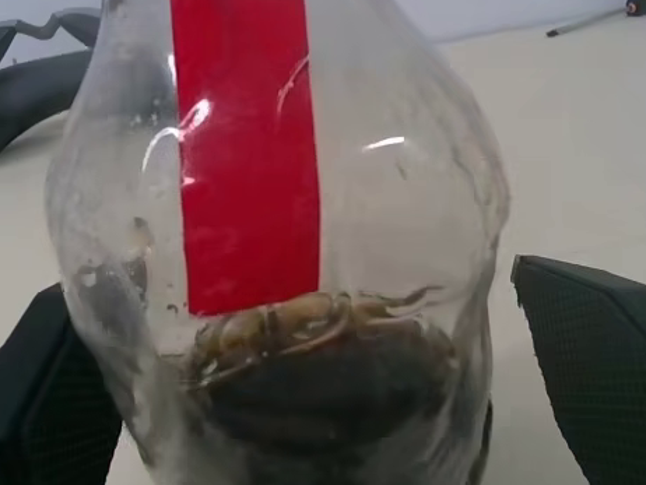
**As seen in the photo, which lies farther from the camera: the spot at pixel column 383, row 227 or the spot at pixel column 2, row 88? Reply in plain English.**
The spot at pixel column 2, row 88 lies farther out.

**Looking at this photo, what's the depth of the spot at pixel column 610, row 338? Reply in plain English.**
3.0in.

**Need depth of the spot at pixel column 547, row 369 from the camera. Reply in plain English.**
3.7in.

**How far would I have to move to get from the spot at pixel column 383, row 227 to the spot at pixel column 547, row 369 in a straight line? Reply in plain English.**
They're about 1.6in apart.

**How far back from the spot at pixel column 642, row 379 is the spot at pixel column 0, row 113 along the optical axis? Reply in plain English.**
Roughly 13.0in farther from the camera.

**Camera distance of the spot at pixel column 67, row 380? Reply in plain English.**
I'd say 2.6in.

